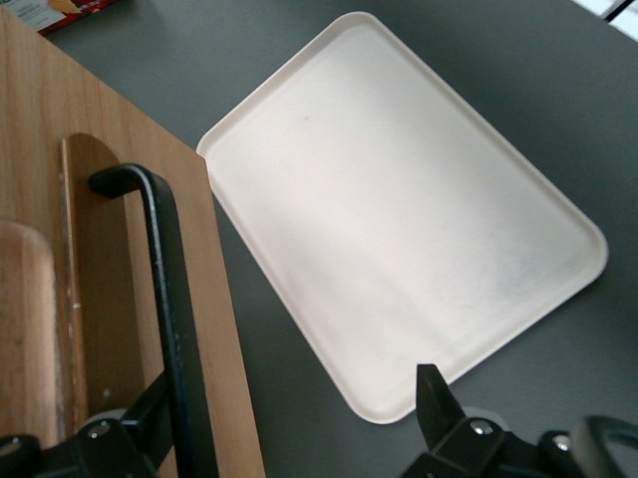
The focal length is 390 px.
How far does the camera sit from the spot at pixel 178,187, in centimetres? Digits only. 24.5
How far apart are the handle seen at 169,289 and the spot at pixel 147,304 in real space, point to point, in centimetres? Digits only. 5.5
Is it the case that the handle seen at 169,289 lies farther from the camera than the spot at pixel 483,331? no
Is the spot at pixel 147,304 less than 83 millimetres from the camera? no
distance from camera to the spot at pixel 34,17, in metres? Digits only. 0.553
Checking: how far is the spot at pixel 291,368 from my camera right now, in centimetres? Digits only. 38.5
